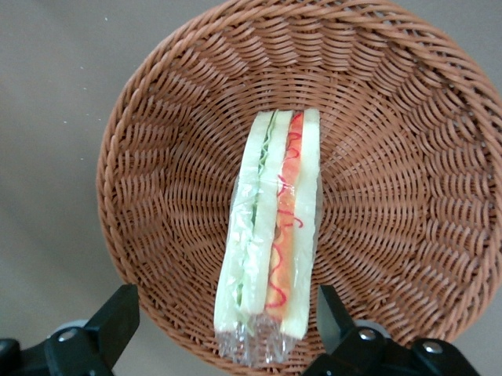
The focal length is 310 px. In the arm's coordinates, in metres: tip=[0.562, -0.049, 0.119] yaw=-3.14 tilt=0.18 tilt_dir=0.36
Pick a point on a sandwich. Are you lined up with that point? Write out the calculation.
Sandwich: pixel (270, 234)
Spot straight below the gripper: (230, 289)
Offset right in the image ≈ 0.020 m
Offset up in the image ≈ 0.026 m
Image right, in the arm's axes = (cos(yaw), sin(yaw)) = (cos(-3.14), sin(-3.14)) = (-1.000, -0.002)
Image up, in the arm's axes = (-sin(yaw), cos(yaw)) = (0.002, -1.000)
Move = offset right * image right + offset up * image up = 0.020 * (-1.000, -0.002) + 0.026 * (0.002, -1.000) = (-0.020, -0.026) m
Goal = tip + move = (0.562, -0.049) + (-0.020, -0.026) = (0.542, -0.075) m
Distance to move = sqrt((-0.020)^2 + (-0.026)^2) = 0.033 m
Lined up (within 0.02 m)? 0.033 >= 0.02, so no
